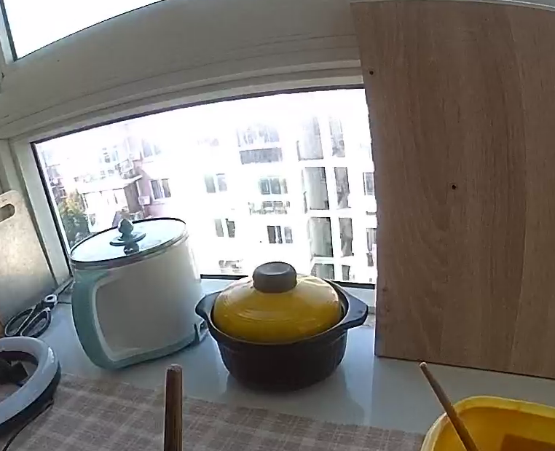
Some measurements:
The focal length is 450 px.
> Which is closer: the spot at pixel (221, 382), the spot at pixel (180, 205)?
the spot at pixel (221, 382)
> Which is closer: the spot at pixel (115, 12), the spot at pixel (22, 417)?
the spot at pixel (22, 417)
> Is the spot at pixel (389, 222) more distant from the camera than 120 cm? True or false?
false
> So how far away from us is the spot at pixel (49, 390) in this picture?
48 cm
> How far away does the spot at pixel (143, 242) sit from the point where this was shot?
56 cm
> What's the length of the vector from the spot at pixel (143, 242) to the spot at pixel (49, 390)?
23 cm
